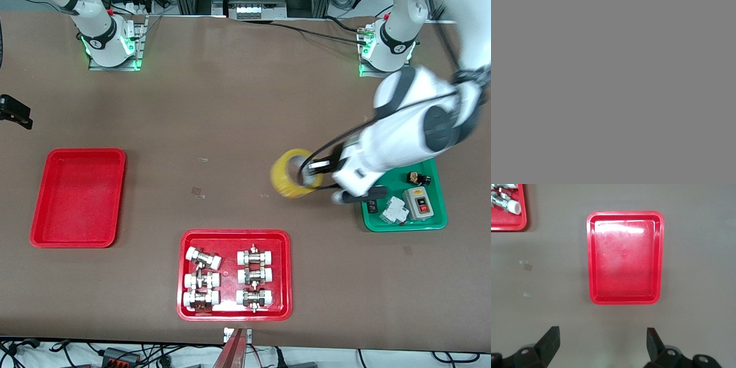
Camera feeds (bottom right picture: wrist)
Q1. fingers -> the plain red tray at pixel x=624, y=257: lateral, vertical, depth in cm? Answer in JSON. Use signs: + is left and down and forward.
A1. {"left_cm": -5.3, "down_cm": -8.5, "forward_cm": 40.0}

